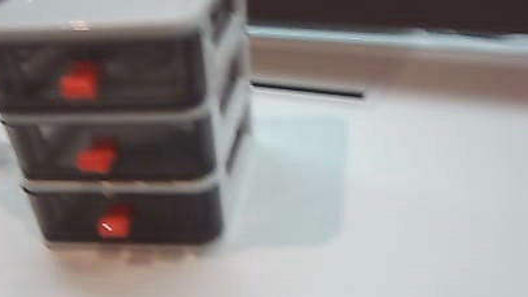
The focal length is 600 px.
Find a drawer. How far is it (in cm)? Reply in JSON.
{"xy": [114, 103], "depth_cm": 33.8}
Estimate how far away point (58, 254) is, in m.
0.406
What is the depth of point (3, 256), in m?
0.410
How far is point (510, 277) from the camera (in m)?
0.346
